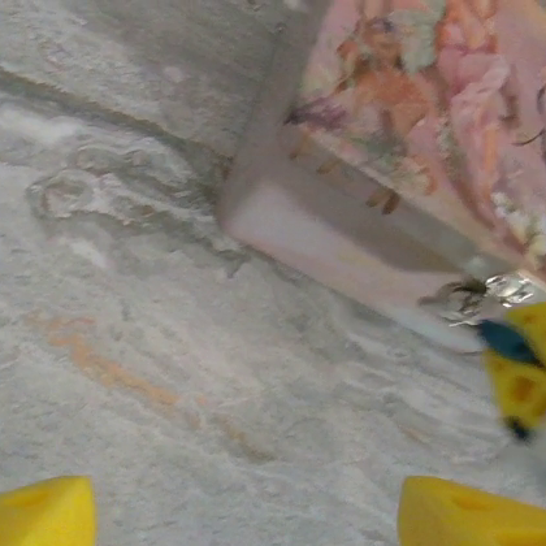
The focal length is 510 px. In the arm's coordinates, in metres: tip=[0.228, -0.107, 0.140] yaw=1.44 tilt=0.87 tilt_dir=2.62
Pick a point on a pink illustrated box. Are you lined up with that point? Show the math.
Pink illustrated box: at (442, 148)
Where the gripper would land if lowered straight down: (113, 497)
Error right in the image ≈ 0.108 m
Error up in the image ≈ 0.137 m
Image right, in the arm's axes = (cos(yaw), sin(yaw)) = (cos(1.44), sin(1.44)) = (0.130, 0.991)
Image up, in the arm's axes = (-sin(yaw), cos(yaw)) = (-0.991, 0.130)
Move = error right * image right + error up * image up = 0.108 * (0.130, 0.991) + 0.137 * (-0.991, 0.130) = (-0.122, 0.125) m
New position = tip + move = (0.228, -0.107) + (-0.122, 0.125) = (0.106, 0.018) m
Length of the move = sqrt((-0.122)^2 + 0.125^2) = 0.175 m
Lined up (within 0.02 m)? 0.175 >= 0.02, so no
